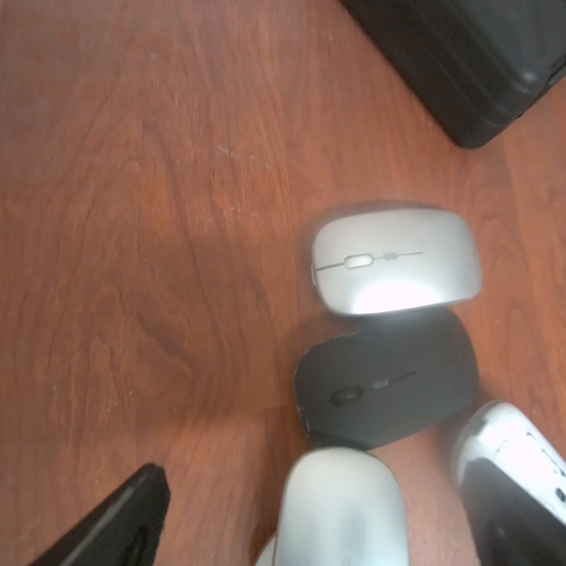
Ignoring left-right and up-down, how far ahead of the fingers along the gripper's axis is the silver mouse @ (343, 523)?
0.014 meters.
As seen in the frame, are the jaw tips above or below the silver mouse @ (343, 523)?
Above.
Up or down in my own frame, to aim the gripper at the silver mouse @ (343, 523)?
Down.
